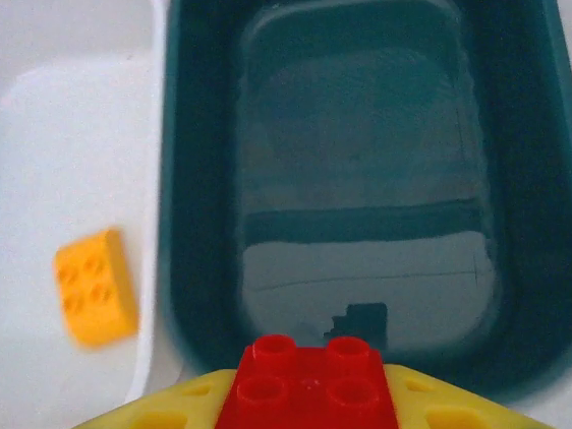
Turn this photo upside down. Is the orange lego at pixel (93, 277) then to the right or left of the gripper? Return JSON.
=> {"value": "right"}
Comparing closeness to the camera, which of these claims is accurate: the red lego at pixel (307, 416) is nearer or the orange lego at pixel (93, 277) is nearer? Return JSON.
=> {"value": "the red lego is nearer"}
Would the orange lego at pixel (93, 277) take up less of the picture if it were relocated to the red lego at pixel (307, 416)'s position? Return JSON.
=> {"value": "no"}
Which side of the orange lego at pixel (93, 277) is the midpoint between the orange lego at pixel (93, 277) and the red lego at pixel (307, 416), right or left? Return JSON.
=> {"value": "right"}
